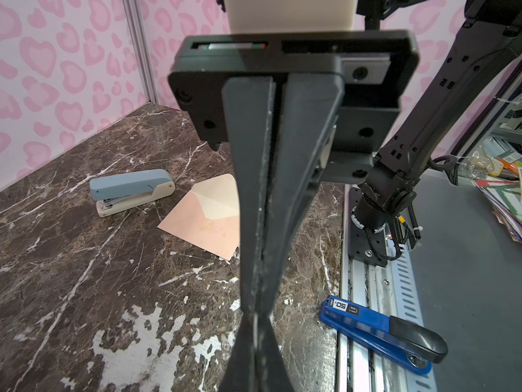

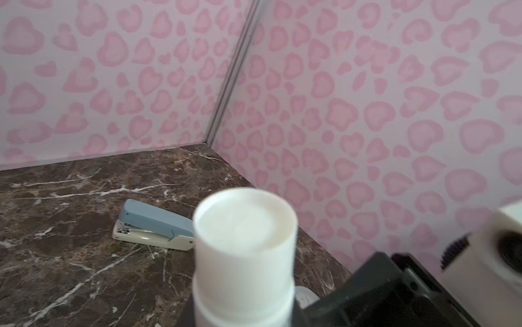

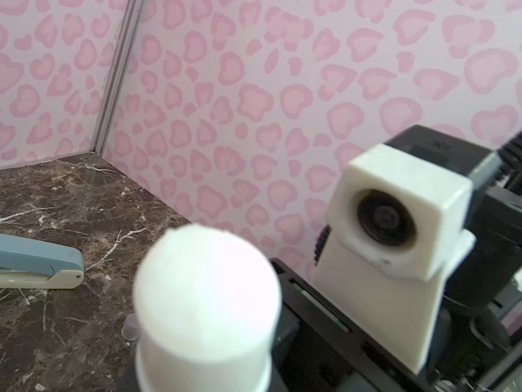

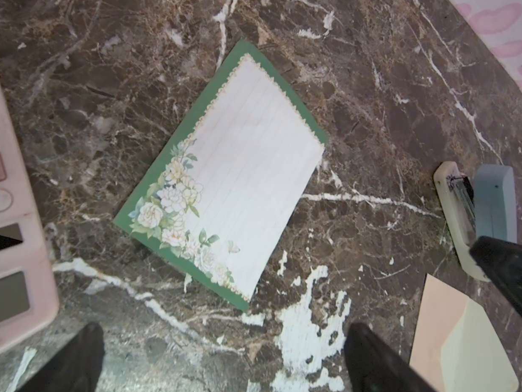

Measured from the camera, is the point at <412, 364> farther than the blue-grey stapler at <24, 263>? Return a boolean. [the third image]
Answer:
False
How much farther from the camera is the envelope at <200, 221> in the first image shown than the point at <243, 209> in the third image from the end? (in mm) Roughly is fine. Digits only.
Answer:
386
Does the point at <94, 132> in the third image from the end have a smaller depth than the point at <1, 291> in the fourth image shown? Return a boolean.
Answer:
False
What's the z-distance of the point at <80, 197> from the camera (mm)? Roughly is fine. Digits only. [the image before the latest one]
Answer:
637
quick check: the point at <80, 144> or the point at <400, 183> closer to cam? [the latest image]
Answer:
point at <80, 144>
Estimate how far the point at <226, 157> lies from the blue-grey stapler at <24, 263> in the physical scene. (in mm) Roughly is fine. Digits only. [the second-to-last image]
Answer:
496
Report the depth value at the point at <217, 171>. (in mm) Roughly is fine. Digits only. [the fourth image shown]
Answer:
217
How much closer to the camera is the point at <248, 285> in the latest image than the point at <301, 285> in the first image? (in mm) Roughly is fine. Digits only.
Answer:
145
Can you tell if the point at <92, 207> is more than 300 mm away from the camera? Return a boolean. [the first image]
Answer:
True
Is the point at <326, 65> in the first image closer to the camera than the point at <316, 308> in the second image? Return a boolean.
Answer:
True
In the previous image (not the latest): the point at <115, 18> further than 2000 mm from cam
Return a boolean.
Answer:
False
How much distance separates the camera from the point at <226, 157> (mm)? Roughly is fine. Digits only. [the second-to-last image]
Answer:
791
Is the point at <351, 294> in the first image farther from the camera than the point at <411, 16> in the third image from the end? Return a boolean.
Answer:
False
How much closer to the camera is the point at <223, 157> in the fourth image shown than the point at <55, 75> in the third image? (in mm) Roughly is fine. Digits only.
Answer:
409
